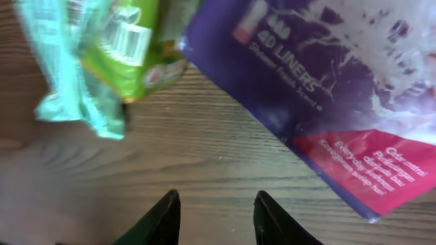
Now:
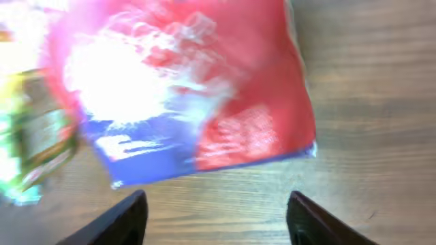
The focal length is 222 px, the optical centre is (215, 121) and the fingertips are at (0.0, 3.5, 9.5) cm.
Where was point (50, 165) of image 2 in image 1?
[167, 71]
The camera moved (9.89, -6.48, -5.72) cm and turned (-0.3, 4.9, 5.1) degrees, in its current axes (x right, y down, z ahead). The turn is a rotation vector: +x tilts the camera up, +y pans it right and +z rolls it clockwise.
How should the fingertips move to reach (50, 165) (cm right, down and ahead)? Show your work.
In image 1: (167, 71)
Lens distortion: small
Without the rotation = (167, 71) rotated by (0.3, -4.9, -5.1) degrees = (142, 74)
Disparity in x = 142 − 50 = 92 px
Pixels from centre = 142 − 215 = -73 px
Depth = (focal length × move right − pixels from centre × move ahead) / disparity = (222 × 9.89 − (-73) × (-5.72)) / 92 = (2195.58 − 417.56) / 92 = 1778.02 / 92 = 19.3 cm
Right of the camera ≈ -14.6 cm
Down from the camera ≈ 3.8 cm
Offset = (right, down, depth) − fingertips = (-14.6, 3.8, 19.3) − (0.0, 3.5, 9.5) = (-14.6, 0.3, 9.8) cm
Would the fingertips close on that exact spot? no
